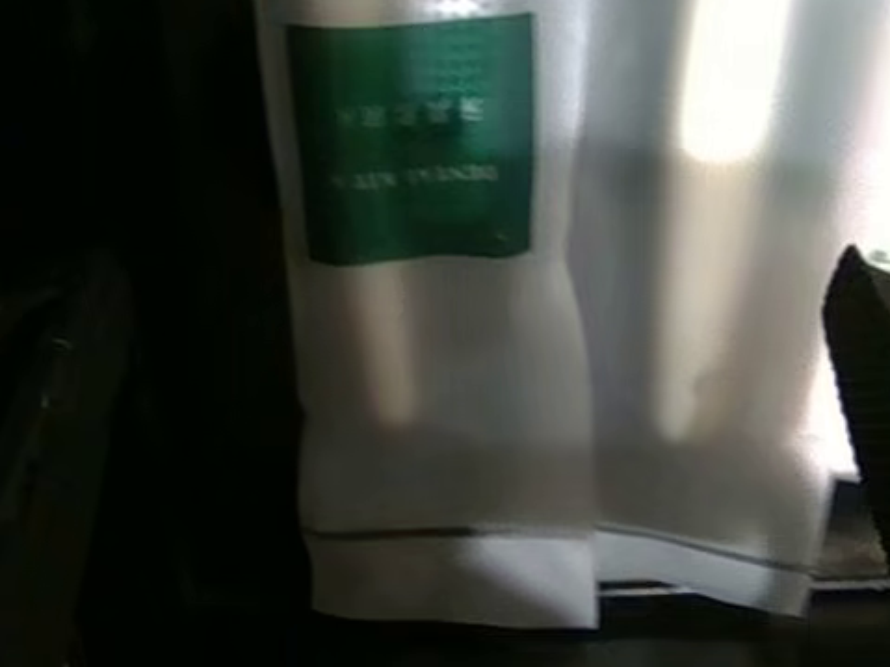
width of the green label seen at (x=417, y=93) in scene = 2.8 centimeters
